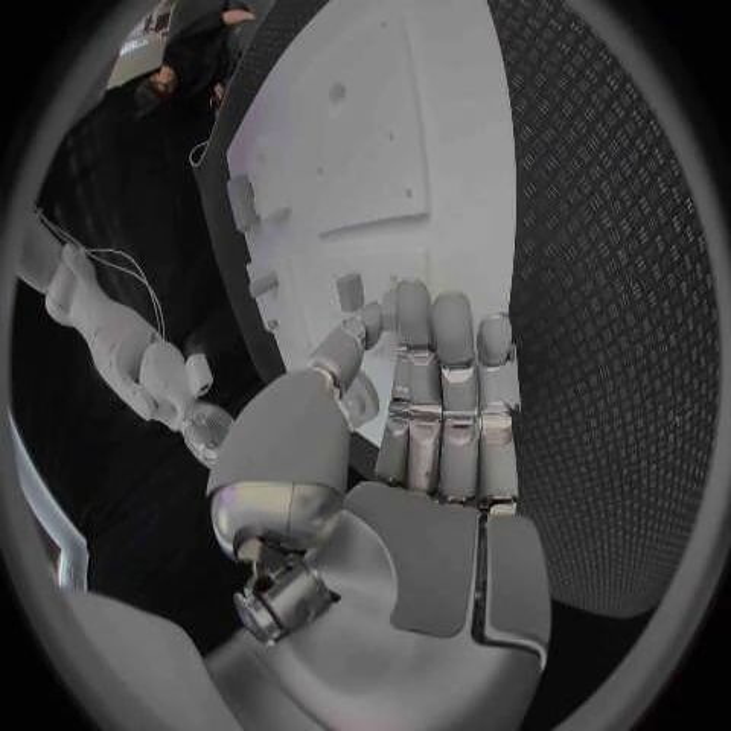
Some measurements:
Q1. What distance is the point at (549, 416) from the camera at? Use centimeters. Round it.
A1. 12 centimeters, roughly.

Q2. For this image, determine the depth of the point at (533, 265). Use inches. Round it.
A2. About 4 inches from the camera.

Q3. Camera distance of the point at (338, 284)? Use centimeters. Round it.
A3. Close to 16 centimeters.

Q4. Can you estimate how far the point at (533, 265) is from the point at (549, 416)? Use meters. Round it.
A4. It comes to 0.09 meters.

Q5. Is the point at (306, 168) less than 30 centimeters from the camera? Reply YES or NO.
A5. YES

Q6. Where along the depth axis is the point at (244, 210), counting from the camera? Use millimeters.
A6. Close to 219 millimeters.

